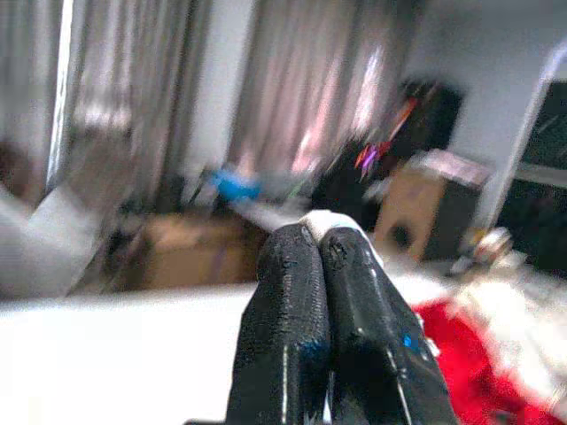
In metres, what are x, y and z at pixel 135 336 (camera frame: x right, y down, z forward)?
(-0.233, 0.190, 0.556)

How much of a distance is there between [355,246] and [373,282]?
0.012 meters

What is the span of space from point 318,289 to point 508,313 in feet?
2.782

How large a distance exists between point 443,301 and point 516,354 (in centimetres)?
16.3

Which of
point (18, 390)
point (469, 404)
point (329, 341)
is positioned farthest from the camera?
point (469, 404)

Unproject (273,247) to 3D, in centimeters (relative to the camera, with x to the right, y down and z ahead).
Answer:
(-0.3, 0.8, 8.5)

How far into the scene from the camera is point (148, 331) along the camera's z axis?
574mm

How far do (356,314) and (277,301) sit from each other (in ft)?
0.046

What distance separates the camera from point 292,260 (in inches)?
2.98

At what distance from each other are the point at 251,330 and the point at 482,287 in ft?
2.929

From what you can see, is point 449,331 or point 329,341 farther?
point 449,331

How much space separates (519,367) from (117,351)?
0.701 m

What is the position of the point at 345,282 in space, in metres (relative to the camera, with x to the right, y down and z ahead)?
(0.011, 0.014, 0.071)

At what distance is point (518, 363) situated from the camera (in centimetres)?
68.4

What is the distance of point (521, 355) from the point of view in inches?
27.34

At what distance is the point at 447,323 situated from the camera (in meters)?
0.691

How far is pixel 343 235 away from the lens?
0.276ft

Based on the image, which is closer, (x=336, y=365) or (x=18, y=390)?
(x=336, y=365)

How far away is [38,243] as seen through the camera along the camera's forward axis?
3.268 feet

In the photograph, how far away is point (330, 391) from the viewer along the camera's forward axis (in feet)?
0.219

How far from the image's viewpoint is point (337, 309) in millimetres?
67

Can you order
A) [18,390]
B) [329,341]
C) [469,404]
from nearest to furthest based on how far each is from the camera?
[329,341], [18,390], [469,404]

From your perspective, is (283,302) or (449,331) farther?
(449,331)
